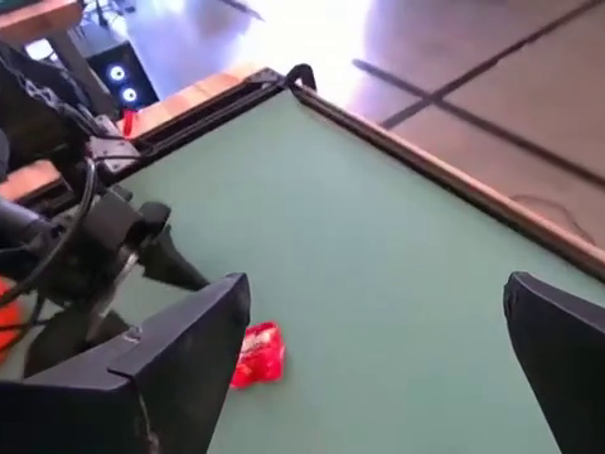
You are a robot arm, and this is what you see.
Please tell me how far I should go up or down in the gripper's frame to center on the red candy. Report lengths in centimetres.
20.9 cm down
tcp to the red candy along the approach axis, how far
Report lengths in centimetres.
about 24.6 cm
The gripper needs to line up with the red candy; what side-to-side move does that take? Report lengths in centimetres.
9.8 cm left
